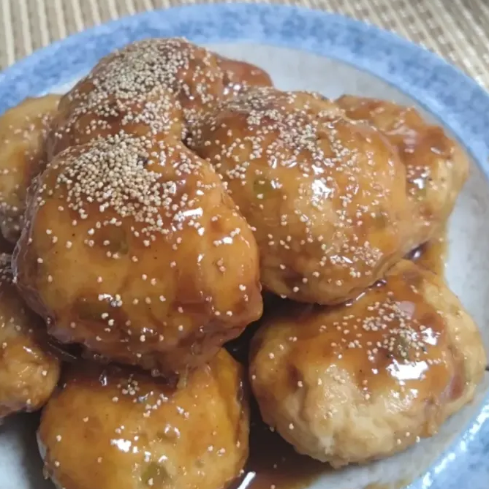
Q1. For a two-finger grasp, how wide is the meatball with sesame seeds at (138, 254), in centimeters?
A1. around 6.8 centimeters

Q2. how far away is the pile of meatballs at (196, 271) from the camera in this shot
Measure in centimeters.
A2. around 28.6 centimeters

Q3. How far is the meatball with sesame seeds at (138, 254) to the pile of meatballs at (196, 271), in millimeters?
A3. around 16 millimeters

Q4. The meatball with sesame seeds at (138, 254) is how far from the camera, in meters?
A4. around 0.287 meters

